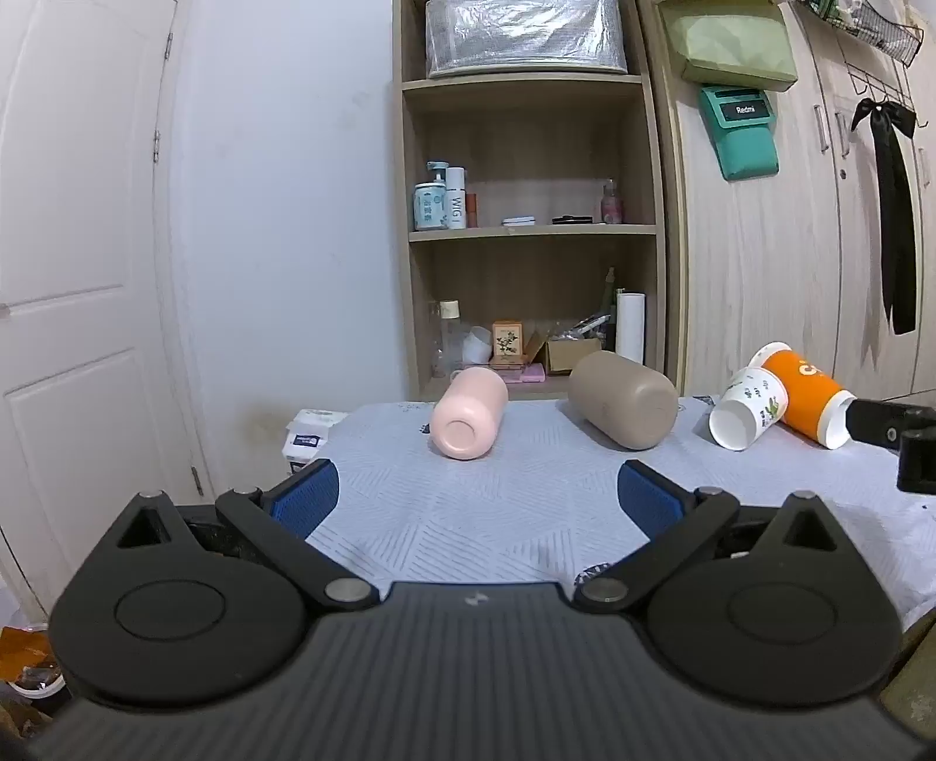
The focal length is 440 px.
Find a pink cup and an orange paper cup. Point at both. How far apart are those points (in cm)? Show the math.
Pink cup: pixel (466, 415), depth ≈ 37.3 cm
Orange paper cup: pixel (817, 408), depth ≈ 33.6 cm
Offset across the image ≈ 35.0 cm
Depth offset = 37.3 − 33.6 = 3.7 cm
Total distance = √(offset across the image² + depth offset²) = √(35.0² + 3.7²) = 35.2 cm
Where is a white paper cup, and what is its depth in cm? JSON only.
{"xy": [755, 400], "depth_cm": 35.1}
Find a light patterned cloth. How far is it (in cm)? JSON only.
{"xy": [534, 511], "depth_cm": 30.5}
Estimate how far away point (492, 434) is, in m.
0.381
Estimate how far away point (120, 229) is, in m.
0.888
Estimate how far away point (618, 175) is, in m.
0.946
